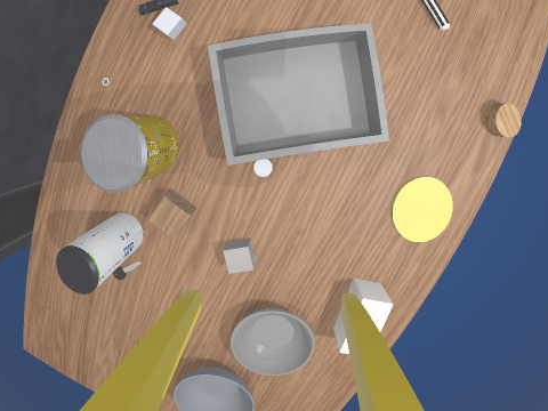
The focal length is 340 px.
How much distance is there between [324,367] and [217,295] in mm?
200

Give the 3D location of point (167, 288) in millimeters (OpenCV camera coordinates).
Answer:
(-147, 113, 437)

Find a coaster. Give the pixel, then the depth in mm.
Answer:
(421, 209), 402 mm

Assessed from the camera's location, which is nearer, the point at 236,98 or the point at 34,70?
the point at 236,98

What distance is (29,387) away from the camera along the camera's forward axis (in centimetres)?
136.9

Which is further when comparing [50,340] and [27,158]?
[27,158]

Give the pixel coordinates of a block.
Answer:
[171,214]

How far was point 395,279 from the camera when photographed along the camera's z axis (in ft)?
1.412

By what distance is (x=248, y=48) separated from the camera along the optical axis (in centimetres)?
33.1

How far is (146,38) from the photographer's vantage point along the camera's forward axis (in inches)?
14.13

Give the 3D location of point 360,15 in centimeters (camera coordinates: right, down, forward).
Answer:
(10.1, -22.9, 35.0)

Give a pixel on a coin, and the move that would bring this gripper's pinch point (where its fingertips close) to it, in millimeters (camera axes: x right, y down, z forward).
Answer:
[263,167], offset (-11, -77, 285)

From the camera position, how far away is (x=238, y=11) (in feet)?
1.153

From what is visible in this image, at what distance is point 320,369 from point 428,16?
1.706 ft

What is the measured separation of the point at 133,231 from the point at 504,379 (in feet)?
6.173

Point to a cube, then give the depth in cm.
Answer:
[239, 256], 39.1 cm

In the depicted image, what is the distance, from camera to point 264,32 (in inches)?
14.08

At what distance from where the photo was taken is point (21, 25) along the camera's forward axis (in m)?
0.419

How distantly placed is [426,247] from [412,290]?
6.7 centimetres

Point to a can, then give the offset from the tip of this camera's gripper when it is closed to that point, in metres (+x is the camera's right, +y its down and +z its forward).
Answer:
(128, 150), offset (-0.131, -0.082, 0.173)

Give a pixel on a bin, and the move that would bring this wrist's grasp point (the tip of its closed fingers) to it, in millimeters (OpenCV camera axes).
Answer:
[298, 91], offset (29, -163, 262)

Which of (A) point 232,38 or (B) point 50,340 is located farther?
(B) point 50,340

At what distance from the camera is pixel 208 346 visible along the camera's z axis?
0.460 meters
